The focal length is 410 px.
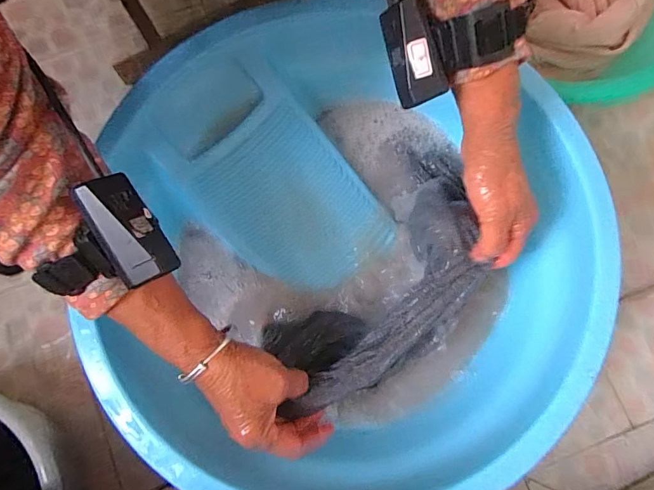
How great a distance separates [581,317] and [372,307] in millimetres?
204

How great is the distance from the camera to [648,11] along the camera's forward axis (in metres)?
0.49

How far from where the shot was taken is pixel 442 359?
45.8 centimetres

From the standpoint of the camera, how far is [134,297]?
294 millimetres

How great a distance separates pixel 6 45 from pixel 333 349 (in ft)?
1.11

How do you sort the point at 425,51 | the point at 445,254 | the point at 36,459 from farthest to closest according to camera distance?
the point at 36,459, the point at 445,254, the point at 425,51

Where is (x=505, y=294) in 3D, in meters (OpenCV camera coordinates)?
(0.199, 0.056, 0.445)

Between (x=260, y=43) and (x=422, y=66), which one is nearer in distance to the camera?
(x=422, y=66)

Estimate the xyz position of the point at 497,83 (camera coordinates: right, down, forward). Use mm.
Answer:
(130, -121, 312)

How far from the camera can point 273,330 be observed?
43.8cm

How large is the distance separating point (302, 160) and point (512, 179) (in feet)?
0.72

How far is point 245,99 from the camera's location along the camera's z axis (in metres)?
0.44

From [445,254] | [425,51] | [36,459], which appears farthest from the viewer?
[36,459]

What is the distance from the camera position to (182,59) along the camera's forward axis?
424 millimetres

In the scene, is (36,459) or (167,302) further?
(36,459)

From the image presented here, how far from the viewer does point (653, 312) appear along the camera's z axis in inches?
20.00

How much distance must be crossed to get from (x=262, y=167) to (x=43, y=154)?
0.22 metres

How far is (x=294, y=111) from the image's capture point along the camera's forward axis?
1.462 ft

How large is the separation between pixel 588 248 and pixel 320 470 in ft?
1.08

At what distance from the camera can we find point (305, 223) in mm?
459

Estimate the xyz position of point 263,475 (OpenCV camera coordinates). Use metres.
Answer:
(-0.058, 0.214, 0.371)

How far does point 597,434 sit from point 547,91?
409mm

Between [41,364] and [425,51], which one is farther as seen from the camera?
[41,364]
